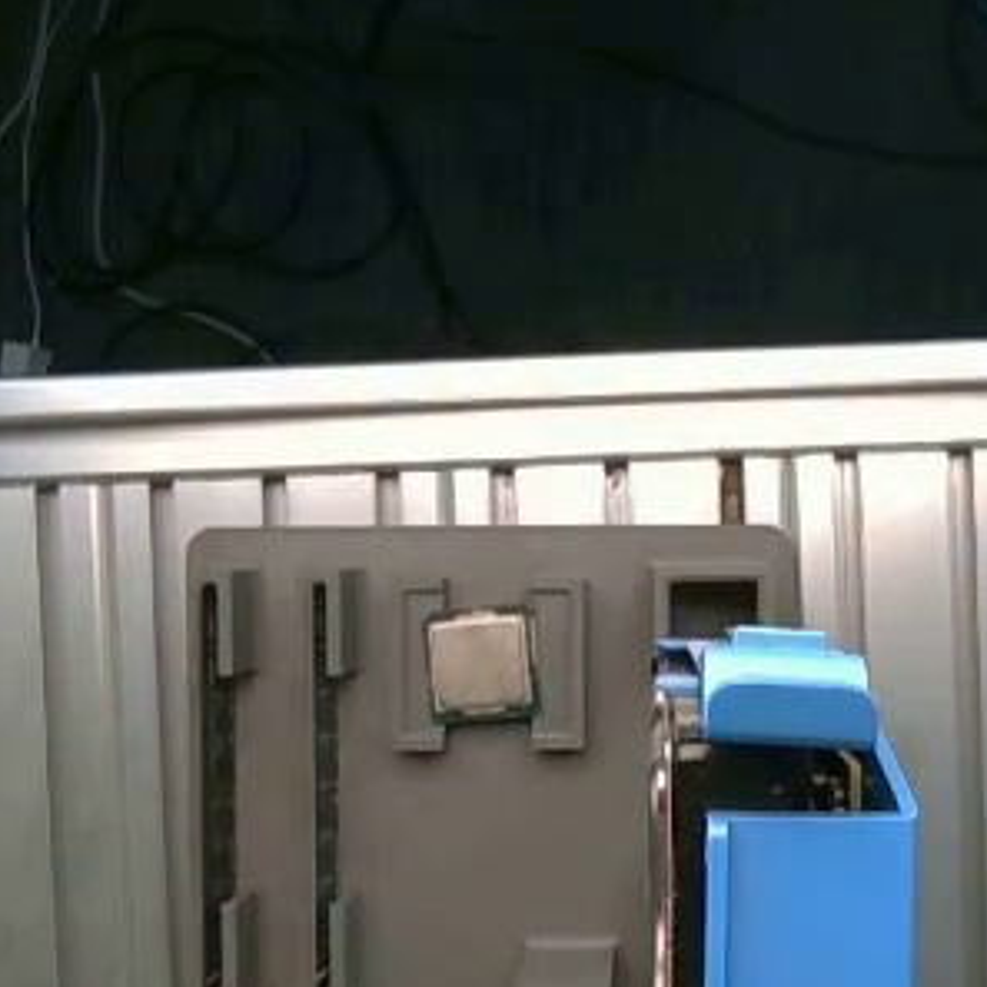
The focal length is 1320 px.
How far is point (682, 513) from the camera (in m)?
0.46
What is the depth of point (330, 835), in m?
0.44
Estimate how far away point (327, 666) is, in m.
0.43
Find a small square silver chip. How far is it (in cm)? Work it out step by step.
Position in the image: (480, 653)
Opposite edges: (480, 609), (480, 719)
Size in the image = 719 - 609 = 110 px
Actual size ≈ 3.7 cm
Depth = focal length × actual size / size in the image = 1320 × 3.7 / 110 = 44.4 cm
